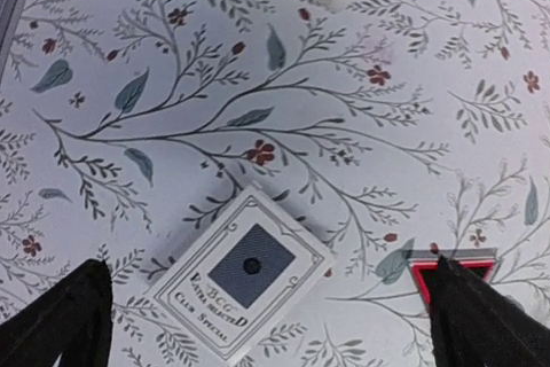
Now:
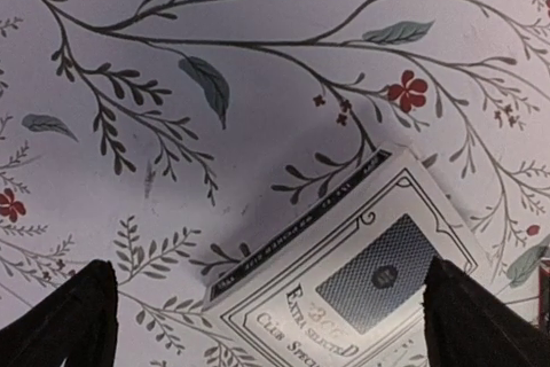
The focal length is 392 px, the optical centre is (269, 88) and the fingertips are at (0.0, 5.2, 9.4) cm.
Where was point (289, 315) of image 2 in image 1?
[194, 294]
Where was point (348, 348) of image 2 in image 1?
[239, 319]
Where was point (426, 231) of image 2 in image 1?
[274, 234]
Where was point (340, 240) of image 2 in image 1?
[217, 242]
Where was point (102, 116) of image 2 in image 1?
[84, 186]
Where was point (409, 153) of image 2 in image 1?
[252, 186]
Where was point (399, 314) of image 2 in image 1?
[269, 293]
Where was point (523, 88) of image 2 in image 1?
[353, 137]
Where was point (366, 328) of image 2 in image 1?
[248, 304]
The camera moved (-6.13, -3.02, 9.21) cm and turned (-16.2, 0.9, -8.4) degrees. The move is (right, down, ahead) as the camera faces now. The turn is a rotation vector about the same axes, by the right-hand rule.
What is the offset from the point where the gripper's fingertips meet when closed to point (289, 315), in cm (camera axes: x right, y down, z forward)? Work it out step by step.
Match in image 1: (194, 294)
Lens distortion: large, but it mostly cancels out here
With the camera's turn undone = (194, 294) rotated by (16.2, -0.9, 8.4) degrees = (176, 157)
Parallax in y = 157 - 315 = -158 px
Pixels from centre = 157 - 88 = 69 px
Depth = (focal length * move down - pixels from centre * move ahead) / parallax = (392 * (-3.02) - 69 * 9.21) / (-158) = (-1183.84 - 635.49) / (-158) = -1819.33 / (-158) = 11.5 cm
Right of the camera ~ 0.7 cm
Down from the camera ~ 7.6 cm
From the fingertips = (right, down, depth) - fingertips = (0.7, 7.6, 11.5) - (0.0, 5.2, 9.4) = (0.7, 2.4, 2.1) cm
Between the fingers? no
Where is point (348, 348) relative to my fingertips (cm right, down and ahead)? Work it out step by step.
Match in image 1: (239, 319)
Lens distortion: large, but it mostly cancels out here
With the camera's turn undone = (239, 319) rotated by (16.2, -0.9, 8.4) degrees = (214, 182)
Parallax in y = 182 - 348 = -166 px
Pixels from centre = 182 - 88 = 94 px
Depth = (focal length * move down - pixels from centre * move ahead) / parallax = (392 * (-3.02) - 94 * 9.21) / (-166) = (-1183.84 - 865.74) / (-166) = -2049.58 / (-166) = 12.3 cm
Right of the camera ~ 3.0 cm
Down from the camera ~ 9.8 cm
From the fingertips = (right, down, depth) - fingertips = (3.0, 9.8, 12.3) - (0.0, 5.2, 9.4) = (3.0, 4.6, 2.9) cm
Between the fingers? no
